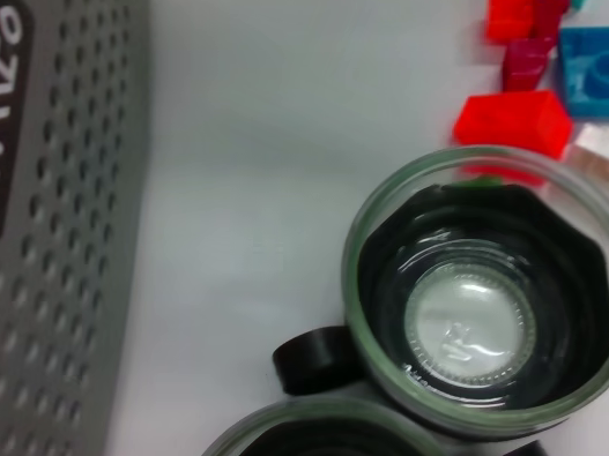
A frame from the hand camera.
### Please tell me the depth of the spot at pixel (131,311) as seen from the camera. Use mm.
234 mm

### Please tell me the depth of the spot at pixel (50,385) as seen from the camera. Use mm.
170 mm

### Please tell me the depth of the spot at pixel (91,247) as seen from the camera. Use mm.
193 mm

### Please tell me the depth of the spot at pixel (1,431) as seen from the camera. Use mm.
150 mm

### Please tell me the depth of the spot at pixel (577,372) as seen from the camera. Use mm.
194 mm

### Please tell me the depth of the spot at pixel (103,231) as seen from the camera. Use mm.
202 mm

